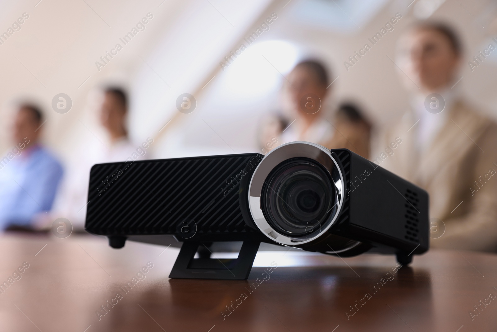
distance from the chrome lens ring at pixel [271, 165] to the projector lens barrel at pixel [296, 194] is roughly 25 mm
distance from the projector body at pixel [259, 206] to the projector stand at pixel [213, 264] is roughly 59 mm
The projector lens barrel at pixel [296, 194] is roughly 66 mm across.
For the chrome lens ring at pixel [271, 165], the width is 65 mm.
Measured along its longest side, the projector stand at pixel [213, 264] is about 53 mm.
In real life, the projector body at pixel [259, 206] is about 221 mm long.
